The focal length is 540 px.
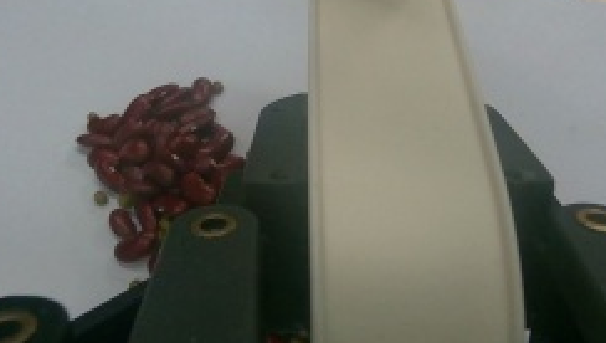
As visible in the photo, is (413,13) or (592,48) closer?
(413,13)

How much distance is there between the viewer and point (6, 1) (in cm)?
26.9

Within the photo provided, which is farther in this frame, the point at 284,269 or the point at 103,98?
the point at 103,98

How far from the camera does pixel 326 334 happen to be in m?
0.07

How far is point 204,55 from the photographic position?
0.785 feet

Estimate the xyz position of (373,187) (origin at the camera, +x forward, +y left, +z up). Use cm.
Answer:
(7.2, -1.0, -0.2)

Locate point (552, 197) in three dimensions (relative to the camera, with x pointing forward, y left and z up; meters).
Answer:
(0.079, -0.038, -0.004)

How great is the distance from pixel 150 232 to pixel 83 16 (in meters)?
0.14

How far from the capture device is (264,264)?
76 millimetres

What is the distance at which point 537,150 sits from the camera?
200mm

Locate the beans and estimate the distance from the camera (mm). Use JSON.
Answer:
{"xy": [162, 157], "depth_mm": 183}

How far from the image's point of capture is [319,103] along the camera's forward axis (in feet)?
0.27

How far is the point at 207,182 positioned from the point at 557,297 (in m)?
0.13

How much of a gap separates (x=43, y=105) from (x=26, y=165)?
0.106ft

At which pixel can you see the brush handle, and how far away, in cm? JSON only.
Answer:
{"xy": [411, 157], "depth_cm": 7.4}

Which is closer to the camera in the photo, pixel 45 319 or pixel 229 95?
pixel 45 319

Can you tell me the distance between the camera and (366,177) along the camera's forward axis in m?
0.07

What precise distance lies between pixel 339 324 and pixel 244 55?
7.47 inches

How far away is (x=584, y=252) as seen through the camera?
66 mm
